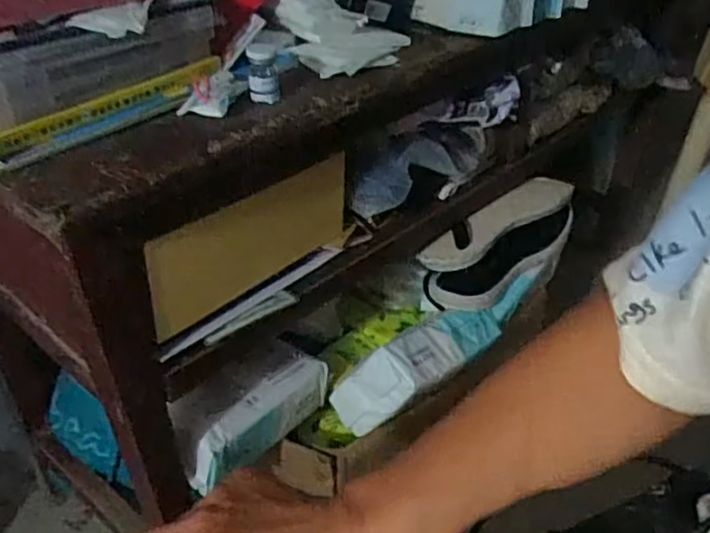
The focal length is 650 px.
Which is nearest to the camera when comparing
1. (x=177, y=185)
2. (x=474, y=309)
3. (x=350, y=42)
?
(x=177, y=185)

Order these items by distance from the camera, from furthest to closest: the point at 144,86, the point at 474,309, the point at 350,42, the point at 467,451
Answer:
the point at 474,309 → the point at 350,42 → the point at 144,86 → the point at 467,451

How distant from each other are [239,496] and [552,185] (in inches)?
25.05

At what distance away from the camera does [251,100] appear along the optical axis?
473mm

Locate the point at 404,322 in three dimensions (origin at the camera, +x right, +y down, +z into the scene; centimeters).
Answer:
(5.8, 6.6, 77.0)

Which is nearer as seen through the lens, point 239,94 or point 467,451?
point 467,451

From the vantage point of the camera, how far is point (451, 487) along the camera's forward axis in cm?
32.1

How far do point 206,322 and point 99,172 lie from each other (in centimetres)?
15.6

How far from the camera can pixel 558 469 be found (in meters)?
0.330

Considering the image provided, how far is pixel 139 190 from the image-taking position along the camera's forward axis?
38.6 centimetres

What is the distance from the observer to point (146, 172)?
1.293 feet

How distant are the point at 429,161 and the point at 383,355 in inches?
8.18

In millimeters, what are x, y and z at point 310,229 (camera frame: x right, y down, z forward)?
(-42, -34, 611)

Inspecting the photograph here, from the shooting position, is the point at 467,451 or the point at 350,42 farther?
the point at 350,42

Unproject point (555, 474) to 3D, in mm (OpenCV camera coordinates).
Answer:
(101, 105, 330)

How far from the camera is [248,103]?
18.46 inches

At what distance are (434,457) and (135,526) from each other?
57.0 centimetres

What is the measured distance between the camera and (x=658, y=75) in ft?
3.295

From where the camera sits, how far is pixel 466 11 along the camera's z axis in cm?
59.8

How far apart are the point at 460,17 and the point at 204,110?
27.7cm

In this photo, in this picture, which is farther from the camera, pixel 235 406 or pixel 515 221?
pixel 515 221

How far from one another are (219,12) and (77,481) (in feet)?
1.916

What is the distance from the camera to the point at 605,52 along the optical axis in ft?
3.008
